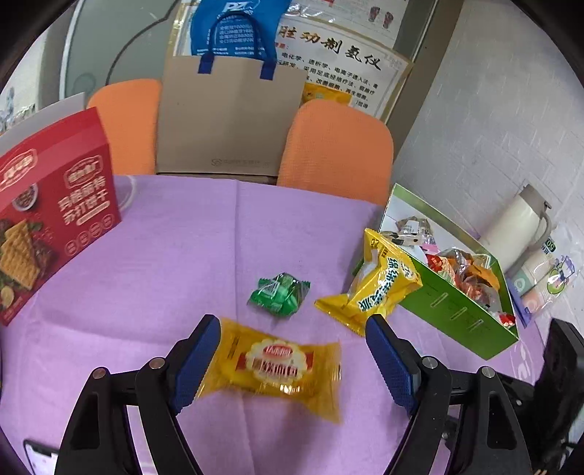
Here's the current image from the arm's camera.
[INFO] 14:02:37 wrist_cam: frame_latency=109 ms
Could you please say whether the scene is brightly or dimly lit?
Brightly lit
How far apart are the spot at pixel (367,148) and the spot at pixel (184,202) in real space, point to point?
56.0 cm
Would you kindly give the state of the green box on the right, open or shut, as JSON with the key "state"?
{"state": "open"}
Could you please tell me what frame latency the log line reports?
The log line reports a frame latency of 109 ms.
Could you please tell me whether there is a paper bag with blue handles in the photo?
Yes, there is.
Which of the worktop at (183,238) or the glossy yellow cake pack at (274,365) is the shorter distance from the camera?
The glossy yellow cake pack
What distance is there between the worktop at (183,238) and the glossy yellow cake pack at (274,365)?
18.1 cm
